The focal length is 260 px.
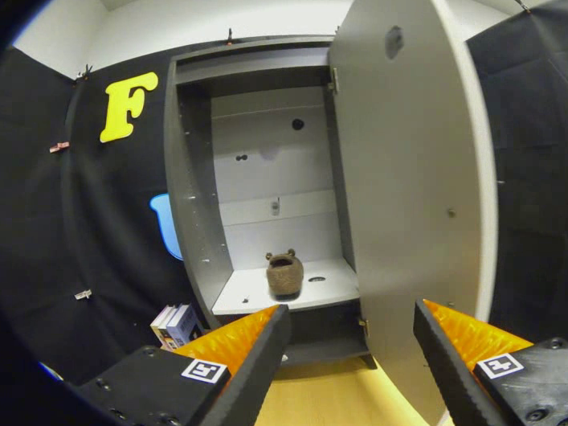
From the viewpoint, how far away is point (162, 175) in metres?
0.871

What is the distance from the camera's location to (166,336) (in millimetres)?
577

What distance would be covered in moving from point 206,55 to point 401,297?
2.044ft

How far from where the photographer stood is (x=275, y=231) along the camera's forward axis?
0.763 meters

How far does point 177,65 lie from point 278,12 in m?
0.854

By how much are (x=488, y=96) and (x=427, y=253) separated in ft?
3.481

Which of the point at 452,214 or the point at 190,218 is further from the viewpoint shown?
the point at 190,218

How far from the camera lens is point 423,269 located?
0.796 feet

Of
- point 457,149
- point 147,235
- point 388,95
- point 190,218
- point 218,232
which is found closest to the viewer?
point 457,149

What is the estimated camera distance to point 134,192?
0.872 meters

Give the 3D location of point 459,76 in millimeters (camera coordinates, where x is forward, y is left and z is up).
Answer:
(135, -120, 115)

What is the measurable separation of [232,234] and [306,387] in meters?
0.541

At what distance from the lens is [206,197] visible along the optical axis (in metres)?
0.644

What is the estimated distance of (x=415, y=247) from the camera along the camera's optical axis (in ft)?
0.836

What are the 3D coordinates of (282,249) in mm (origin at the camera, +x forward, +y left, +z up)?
(772, 8, -123)

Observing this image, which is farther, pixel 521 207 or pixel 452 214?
pixel 521 207

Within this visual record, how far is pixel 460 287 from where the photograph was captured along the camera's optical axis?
0.178 meters

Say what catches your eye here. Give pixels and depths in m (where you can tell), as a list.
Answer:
- cabinet shelf [251,292]: 0.593 m
- yellow floor [330,410]
- shoe cabinet [251,137]: 0.730 m
